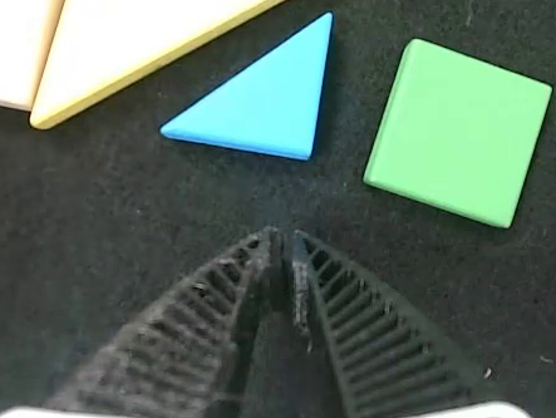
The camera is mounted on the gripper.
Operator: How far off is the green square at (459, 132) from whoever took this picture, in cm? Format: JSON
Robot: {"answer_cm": 12.7}
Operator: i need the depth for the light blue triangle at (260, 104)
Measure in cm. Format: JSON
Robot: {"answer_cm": 12.8}
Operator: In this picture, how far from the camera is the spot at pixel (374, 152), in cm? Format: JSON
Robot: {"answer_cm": 13.0}
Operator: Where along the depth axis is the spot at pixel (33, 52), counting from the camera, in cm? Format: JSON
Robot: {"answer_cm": 13.0}
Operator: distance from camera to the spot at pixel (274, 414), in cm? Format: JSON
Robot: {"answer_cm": 13.5}
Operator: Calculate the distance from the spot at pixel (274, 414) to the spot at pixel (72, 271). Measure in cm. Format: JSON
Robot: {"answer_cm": 5.6}
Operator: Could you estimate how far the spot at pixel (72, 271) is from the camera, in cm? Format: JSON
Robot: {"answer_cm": 13.4}
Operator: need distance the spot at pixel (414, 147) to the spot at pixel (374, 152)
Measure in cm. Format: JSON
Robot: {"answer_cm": 0.9}
